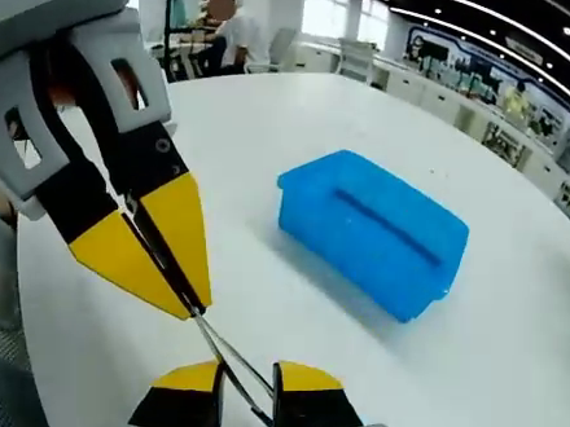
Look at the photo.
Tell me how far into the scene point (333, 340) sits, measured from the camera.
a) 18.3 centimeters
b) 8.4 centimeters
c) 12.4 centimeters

a

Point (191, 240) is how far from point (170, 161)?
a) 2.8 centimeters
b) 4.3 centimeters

a

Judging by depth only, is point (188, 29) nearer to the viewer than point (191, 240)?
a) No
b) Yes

a

